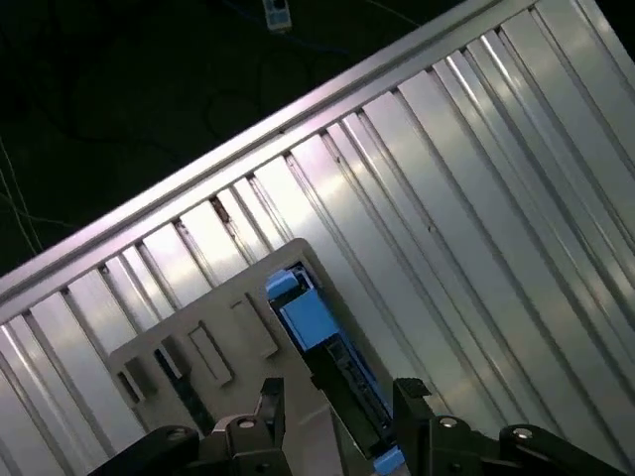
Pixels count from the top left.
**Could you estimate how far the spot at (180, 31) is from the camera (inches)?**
roughly 47.3 inches

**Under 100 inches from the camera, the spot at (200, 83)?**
yep

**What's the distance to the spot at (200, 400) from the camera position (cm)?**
roughly 34.8 centimetres

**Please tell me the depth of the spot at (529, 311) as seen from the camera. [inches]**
roughly 14.6 inches

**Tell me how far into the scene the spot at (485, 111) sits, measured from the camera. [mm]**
roughly 375 millimetres

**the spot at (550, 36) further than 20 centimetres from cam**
yep

